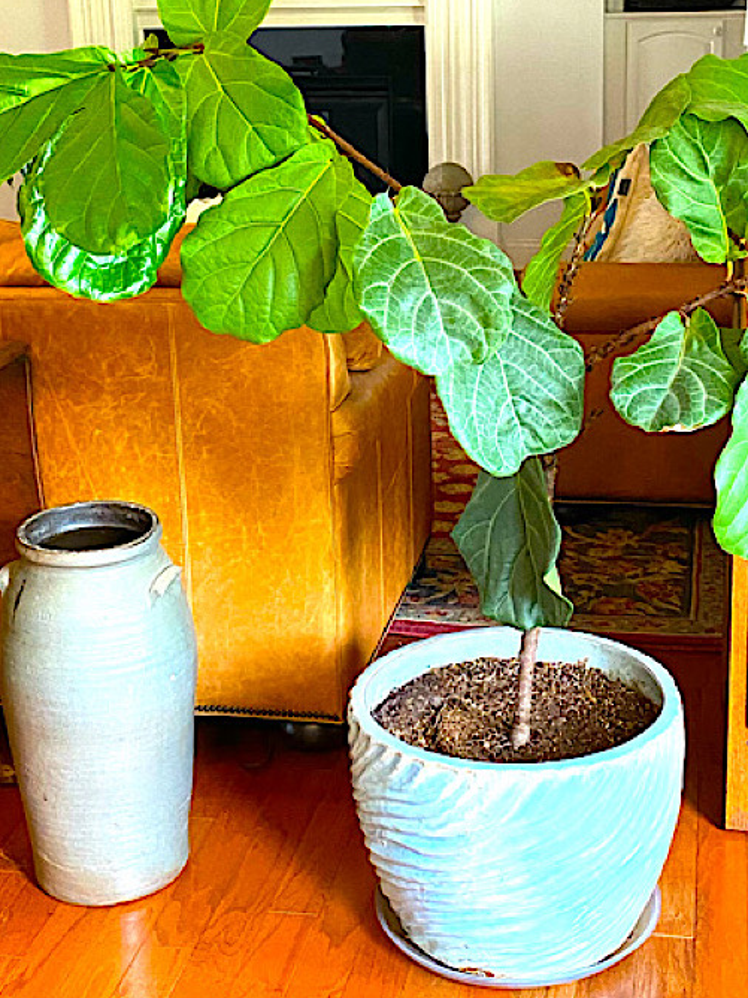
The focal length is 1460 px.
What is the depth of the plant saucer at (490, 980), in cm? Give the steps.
Edges: (379, 926), (658, 922)
Actual size ≈ 36.6 cm
Apparent size = √((658 − 379)² + (926 − 922)²) = 279 px
Depth = focal length × actual size / apparent size = 1460 × 36.6 / 279 = 191.5 cm
